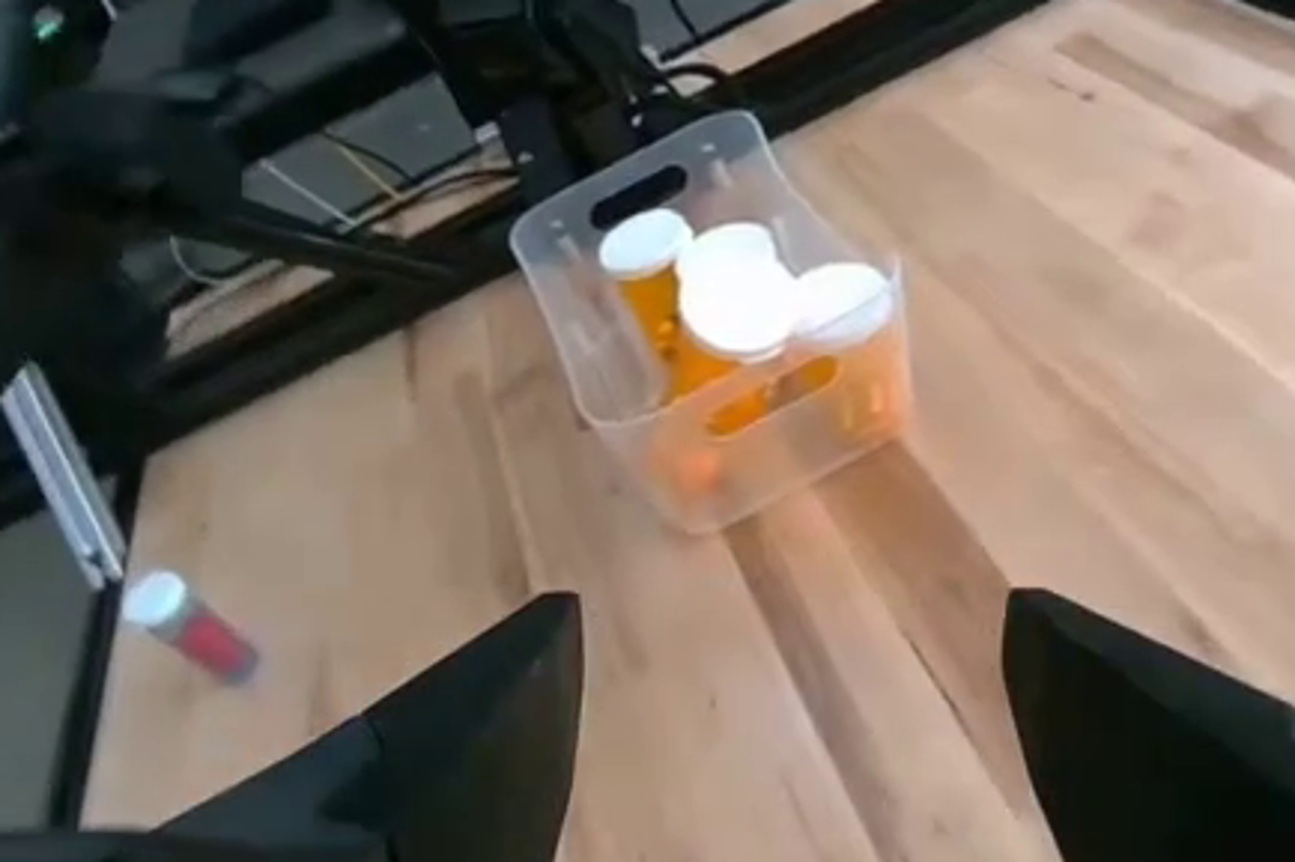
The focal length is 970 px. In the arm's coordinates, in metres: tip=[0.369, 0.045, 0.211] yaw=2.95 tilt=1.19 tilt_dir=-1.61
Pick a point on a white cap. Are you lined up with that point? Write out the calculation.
White cap: at (646, 240)
Where the gripper would land if lowered vertically: below the picture
Gap right in the picture ≈ -0.097 m
Gap up in the picture ≈ 0.343 m
Picture right, in the arm's axes = (cos(yaw), sin(yaw)) = (cos(2.95), sin(2.95)) = (-0.982, 0.190)
Picture up, in the arm's axes = (-sin(yaw), cos(yaw)) = (-0.190, -0.982)
Move = gap right · picture right + gap up · picture up = -0.097 · (-0.982, 0.190) + 0.343 · (-0.190, -0.982) = (0.030, -0.355) m
Target = tip + move = (0.369, 0.045) + (0.030, -0.355) = (0.399, -0.310) m
Distance to move = √(0.030² + (-0.355)²) = 0.356 m
Lined up (within 0.02 m)? 0.356 ≥ 0.02, so no
